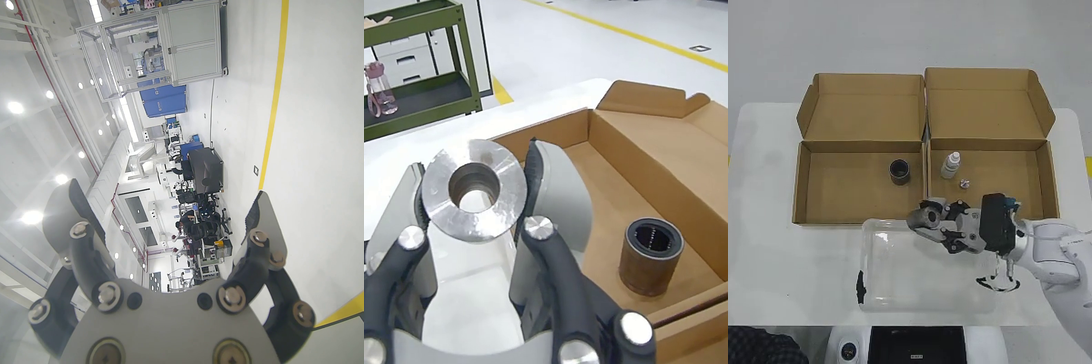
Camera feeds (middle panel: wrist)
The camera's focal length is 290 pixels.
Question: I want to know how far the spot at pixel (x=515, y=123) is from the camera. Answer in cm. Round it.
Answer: Roughly 60 cm.

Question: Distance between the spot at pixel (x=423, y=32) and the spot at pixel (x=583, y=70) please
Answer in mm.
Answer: Roughly 1651 mm.

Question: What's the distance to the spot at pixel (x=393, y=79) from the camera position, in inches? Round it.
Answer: Roughly 74 in.

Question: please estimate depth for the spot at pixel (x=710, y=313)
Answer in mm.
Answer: Roughly 256 mm.

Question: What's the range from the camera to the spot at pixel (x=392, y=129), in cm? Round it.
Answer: Roughly 96 cm.

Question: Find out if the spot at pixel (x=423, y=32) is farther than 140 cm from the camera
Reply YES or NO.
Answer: NO.

